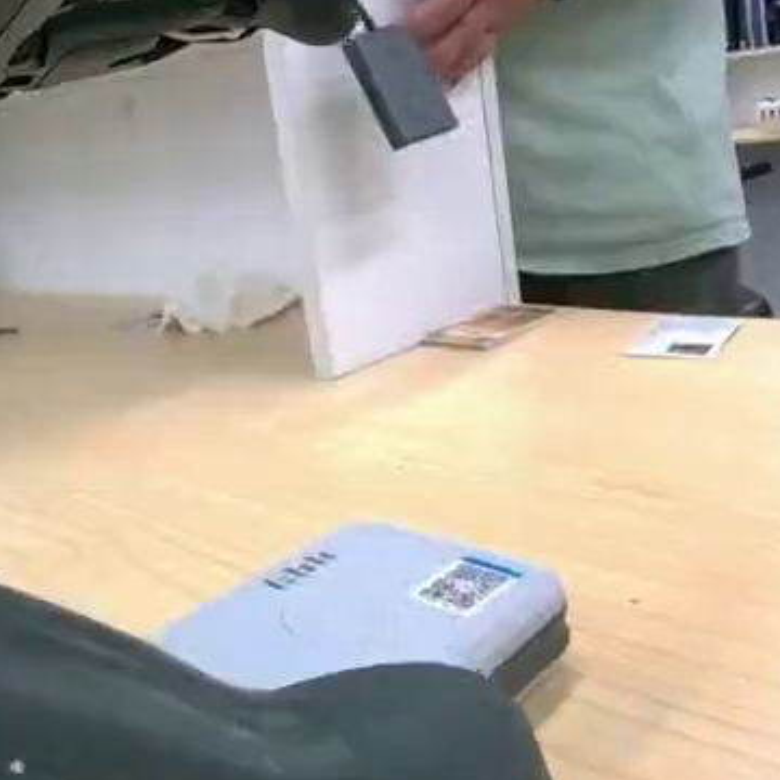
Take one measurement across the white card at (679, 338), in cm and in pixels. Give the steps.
Real size ≈ 5.3 cm
Edges: (640, 338), (729, 338)
Apparent size = 729 − 640 = 89 px
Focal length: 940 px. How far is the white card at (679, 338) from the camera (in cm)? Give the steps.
Depth = focal length × real size / apparent size = 940 × 5.3 / 89 = 56.0 cm
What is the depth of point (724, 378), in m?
0.492
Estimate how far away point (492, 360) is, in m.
0.573
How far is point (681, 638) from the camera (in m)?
0.266
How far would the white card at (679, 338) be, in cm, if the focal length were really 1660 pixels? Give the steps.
Depth = focal length × real size / apparent size = 1660 × 5.3 / 89 = 98.9 cm
